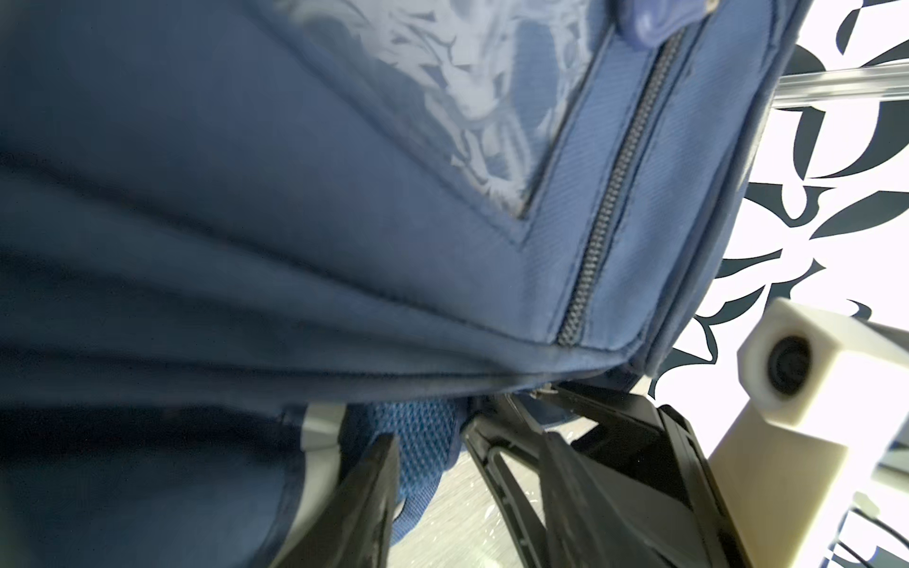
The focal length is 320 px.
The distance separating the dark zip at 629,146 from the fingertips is 9.7 centimeters.
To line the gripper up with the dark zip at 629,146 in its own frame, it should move 4.8 centimeters to the right and 7.8 centimeters up.
